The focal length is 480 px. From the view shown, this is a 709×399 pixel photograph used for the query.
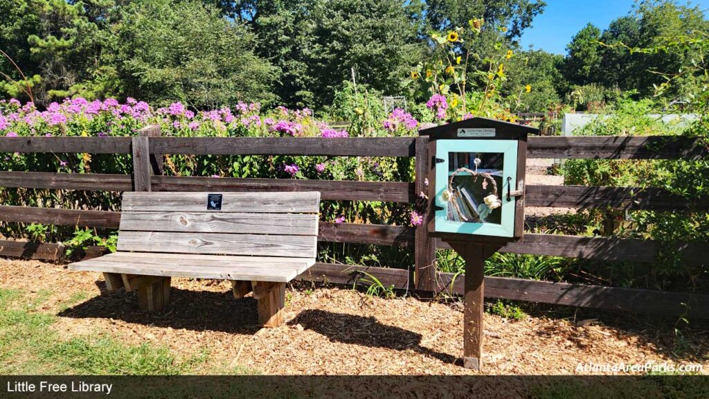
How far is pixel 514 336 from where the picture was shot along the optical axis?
3232mm

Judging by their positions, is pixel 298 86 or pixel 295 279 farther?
pixel 298 86

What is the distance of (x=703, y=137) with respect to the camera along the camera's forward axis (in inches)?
117

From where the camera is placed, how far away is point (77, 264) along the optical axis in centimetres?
343

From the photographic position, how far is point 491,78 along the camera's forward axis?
4.49 m

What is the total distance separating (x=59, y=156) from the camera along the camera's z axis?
17.1 ft

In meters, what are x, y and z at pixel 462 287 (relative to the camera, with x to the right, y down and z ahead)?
(0.82, 0.67, 3.67)

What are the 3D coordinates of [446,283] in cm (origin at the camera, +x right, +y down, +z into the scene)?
(71, 65, 372)

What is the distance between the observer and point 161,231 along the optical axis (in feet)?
12.6

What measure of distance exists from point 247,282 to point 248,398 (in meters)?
0.93

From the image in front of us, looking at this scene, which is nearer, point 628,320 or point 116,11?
point 628,320

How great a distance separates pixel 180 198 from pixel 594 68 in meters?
73.0

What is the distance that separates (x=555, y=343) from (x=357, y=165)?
7.02ft

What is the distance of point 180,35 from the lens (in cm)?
2569

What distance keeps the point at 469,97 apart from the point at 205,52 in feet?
77.1

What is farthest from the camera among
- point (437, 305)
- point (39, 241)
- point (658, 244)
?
point (39, 241)

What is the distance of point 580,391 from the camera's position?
8.41 feet

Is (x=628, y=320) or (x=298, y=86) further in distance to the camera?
(x=298, y=86)

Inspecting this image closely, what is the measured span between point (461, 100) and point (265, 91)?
2851 centimetres

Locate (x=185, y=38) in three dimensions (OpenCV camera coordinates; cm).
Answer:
(-882, -842, 2522)

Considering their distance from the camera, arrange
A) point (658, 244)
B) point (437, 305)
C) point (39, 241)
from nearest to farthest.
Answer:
1. point (658, 244)
2. point (437, 305)
3. point (39, 241)

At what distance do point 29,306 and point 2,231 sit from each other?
7.41 ft

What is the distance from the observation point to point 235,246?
11.9ft
